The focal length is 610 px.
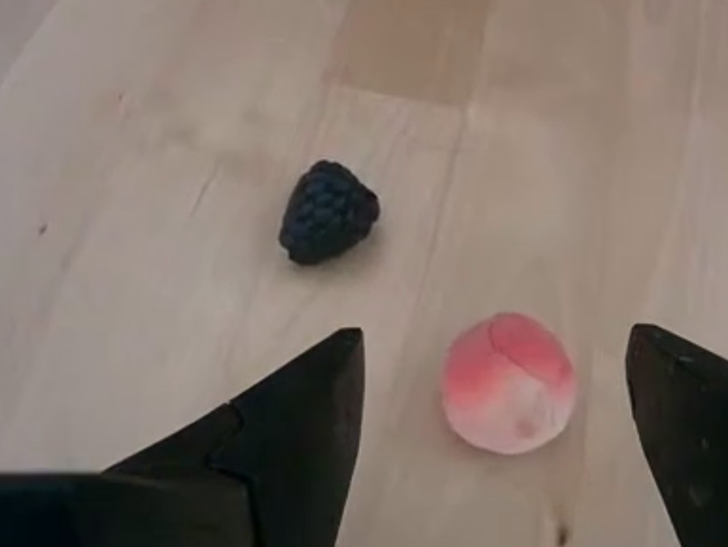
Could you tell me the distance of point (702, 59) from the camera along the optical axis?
19.1cm

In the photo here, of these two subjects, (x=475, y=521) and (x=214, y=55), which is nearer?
(x=475, y=521)

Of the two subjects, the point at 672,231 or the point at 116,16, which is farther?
the point at 116,16

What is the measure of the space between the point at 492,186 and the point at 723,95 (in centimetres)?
8.6

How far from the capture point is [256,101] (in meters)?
0.187

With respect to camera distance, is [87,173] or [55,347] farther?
[87,173]

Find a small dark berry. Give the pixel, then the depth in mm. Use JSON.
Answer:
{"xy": [328, 212], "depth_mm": 151}

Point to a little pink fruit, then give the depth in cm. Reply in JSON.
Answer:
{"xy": [507, 383], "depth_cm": 13.4}

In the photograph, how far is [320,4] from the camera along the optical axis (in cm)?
20.3

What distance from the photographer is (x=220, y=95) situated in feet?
0.619

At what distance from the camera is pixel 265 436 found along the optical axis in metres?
0.070

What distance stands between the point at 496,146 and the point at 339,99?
0.164 feet

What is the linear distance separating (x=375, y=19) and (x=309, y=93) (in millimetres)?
37

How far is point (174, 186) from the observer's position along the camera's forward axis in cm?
17.6

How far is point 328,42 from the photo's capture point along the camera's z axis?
0.644 feet

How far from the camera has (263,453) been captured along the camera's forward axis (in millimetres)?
67

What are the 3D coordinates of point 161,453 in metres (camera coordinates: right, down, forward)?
(-0.021, 0.019, 0.067)

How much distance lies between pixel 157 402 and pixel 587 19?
177 mm

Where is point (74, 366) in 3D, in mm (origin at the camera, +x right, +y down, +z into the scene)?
(-70, 22, 156)
